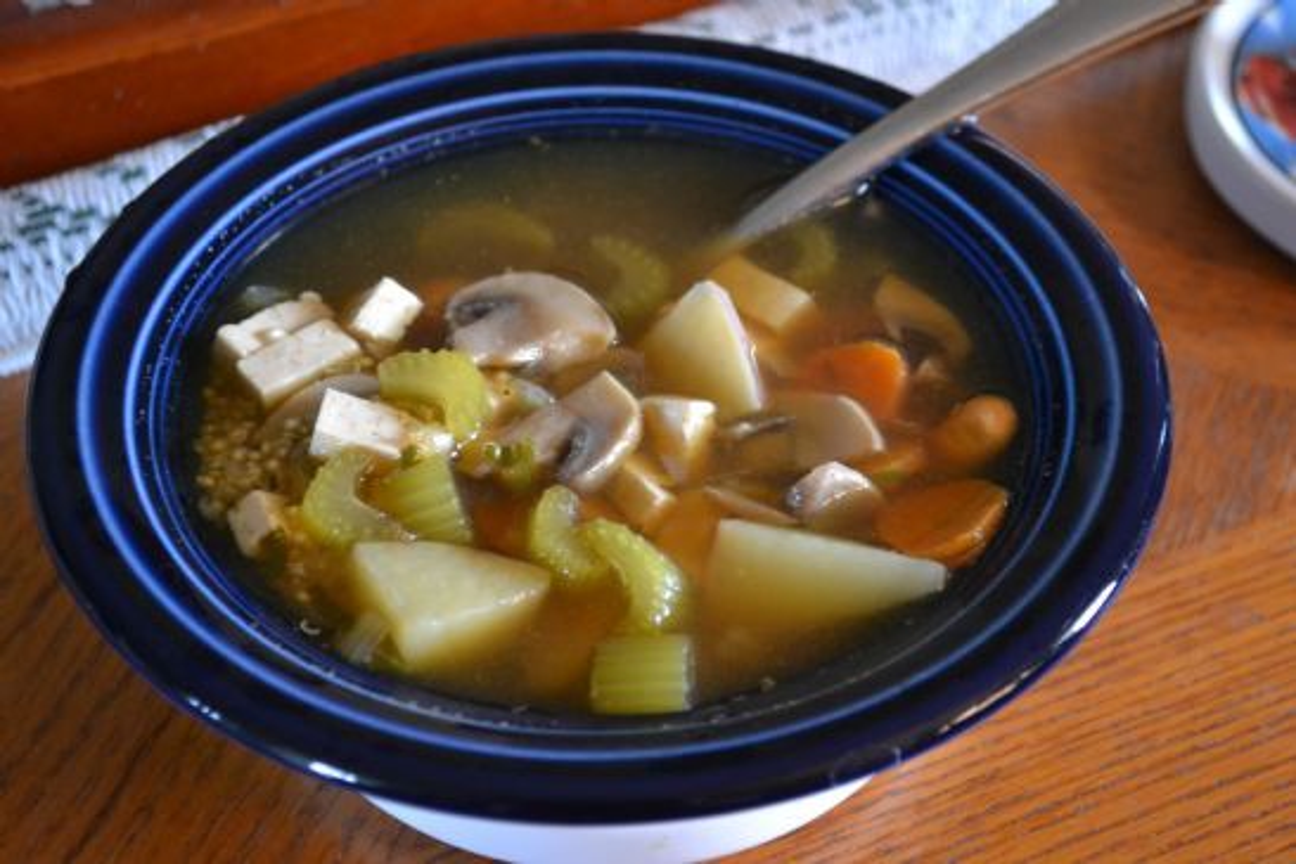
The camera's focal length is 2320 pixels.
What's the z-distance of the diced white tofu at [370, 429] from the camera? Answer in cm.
The camera is 39.7 cm from the diced white tofu at [370, 429].
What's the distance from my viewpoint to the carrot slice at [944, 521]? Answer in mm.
Around 391 mm.
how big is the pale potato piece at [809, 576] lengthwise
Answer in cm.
Approximately 3.9 cm.
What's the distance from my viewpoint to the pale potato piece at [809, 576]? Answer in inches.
Its depth is about 15.1 in.
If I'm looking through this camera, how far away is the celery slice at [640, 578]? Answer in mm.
Approximately 379 mm.
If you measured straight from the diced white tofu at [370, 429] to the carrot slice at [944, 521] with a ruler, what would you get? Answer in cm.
Around 9.9 cm, point to point.
